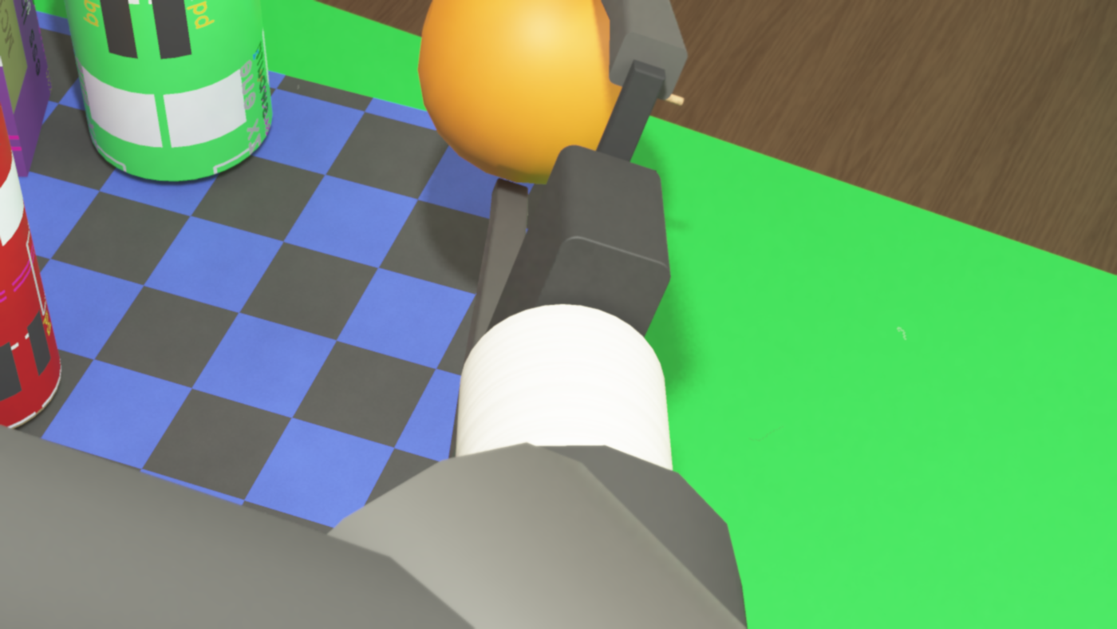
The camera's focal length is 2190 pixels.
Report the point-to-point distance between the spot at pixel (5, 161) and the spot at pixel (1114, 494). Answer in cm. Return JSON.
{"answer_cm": 38}

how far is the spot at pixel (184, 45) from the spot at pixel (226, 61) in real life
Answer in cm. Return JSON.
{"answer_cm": 2}

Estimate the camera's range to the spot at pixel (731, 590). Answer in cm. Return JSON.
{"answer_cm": 43}

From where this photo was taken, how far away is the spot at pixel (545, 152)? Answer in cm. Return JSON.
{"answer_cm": 66}

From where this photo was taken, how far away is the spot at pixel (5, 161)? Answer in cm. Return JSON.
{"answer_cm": 68}

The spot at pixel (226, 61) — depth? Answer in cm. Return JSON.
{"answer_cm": 80}

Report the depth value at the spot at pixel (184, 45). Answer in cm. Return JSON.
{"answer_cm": 78}

